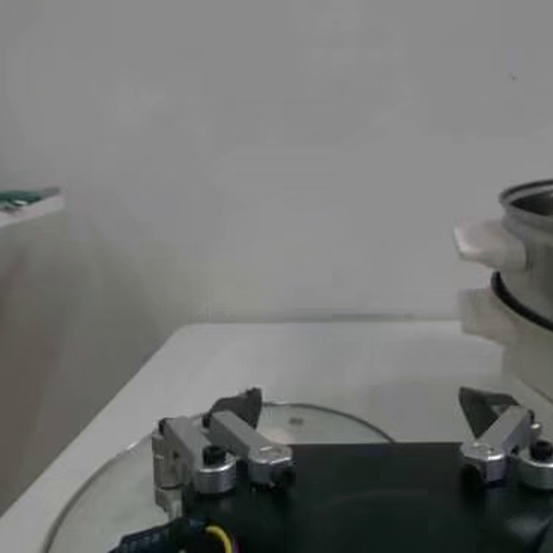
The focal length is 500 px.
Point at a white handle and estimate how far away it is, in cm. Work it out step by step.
Pixel: (487, 244)
Opposite edges: (457, 249), (521, 243)
Size in pixels = sqrt((521 - 457)^2 + (249 - 243)^2) = 64 px
Real size ≈ 4.4 cm
Distance from the camera = focal length * real size / size in pixels = 500 * 4.4 / 64 = 34.4 cm
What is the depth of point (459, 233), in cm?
38.4
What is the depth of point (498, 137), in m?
0.635
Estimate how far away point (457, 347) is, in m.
0.627
